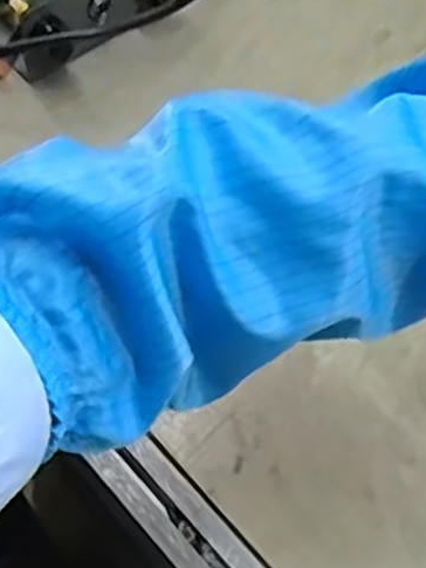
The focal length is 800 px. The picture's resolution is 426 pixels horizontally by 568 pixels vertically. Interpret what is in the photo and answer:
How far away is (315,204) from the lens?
0.26 metres

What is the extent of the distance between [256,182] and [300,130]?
1.06 inches

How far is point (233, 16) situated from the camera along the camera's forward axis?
0.71m

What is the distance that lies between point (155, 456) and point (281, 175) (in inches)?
10.91

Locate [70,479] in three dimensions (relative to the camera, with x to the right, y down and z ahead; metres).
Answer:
(-0.152, 0.210, 0.837)

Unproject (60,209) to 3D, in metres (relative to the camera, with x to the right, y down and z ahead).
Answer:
(-0.044, -0.021, 0.236)

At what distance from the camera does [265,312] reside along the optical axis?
26.8 centimetres

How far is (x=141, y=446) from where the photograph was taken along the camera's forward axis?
19.40 inches

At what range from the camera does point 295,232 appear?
0.871 feet

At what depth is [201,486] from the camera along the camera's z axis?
0.48 m

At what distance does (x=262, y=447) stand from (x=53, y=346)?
27.6 cm

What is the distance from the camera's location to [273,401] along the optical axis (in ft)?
1.68

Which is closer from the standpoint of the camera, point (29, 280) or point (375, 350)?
point (29, 280)

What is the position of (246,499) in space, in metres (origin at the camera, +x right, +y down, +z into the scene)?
(0.021, 0.133, 0.478)

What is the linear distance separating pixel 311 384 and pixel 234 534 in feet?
0.37

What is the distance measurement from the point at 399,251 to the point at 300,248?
0.04 meters

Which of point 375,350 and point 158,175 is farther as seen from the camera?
point 375,350

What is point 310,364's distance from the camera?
0.53m

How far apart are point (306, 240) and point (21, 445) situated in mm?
112

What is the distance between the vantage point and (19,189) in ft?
0.79
